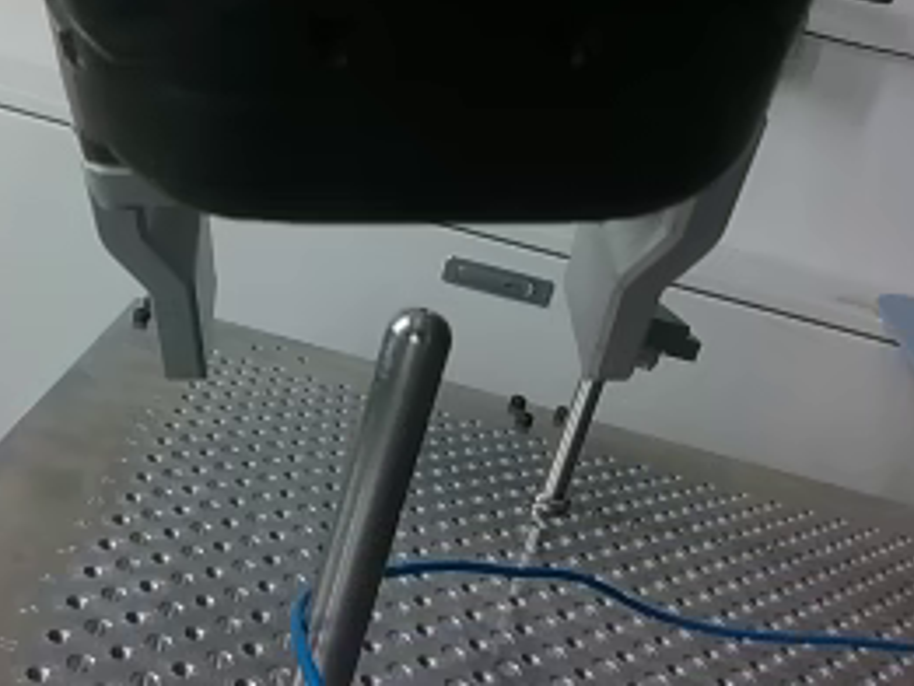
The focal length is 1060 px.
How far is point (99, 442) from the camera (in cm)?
46.6
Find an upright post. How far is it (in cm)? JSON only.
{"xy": [376, 512], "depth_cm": 19.0}
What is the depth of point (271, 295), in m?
1.106
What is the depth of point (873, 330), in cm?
110.1
